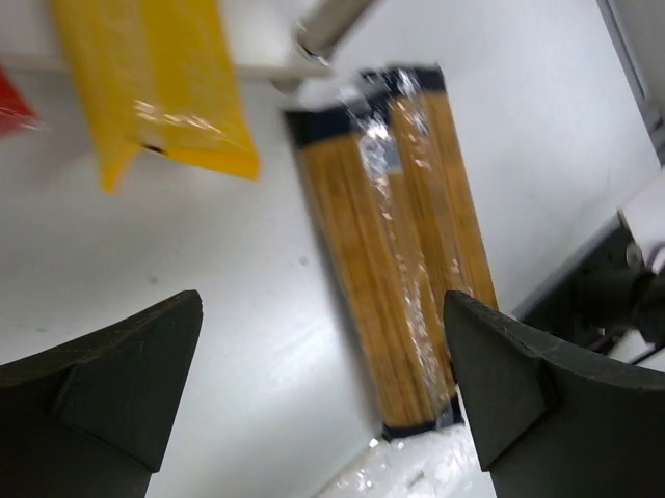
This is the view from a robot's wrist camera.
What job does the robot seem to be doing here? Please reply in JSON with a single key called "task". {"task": "handling packaged goods, possibly picking up or placing a packet"}
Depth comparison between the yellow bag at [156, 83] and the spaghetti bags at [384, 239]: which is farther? The spaghetti bags
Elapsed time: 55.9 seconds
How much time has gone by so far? So far, 55.9 seconds have gone by.
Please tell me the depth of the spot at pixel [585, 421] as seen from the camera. 2.6 inches
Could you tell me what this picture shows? Two dark gripper fingers reach over a pale surface with long, shiny brown packets that have dark ends, a yellow bag, and a bit of something red at the left edge.
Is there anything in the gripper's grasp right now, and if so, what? Nothing clearly held
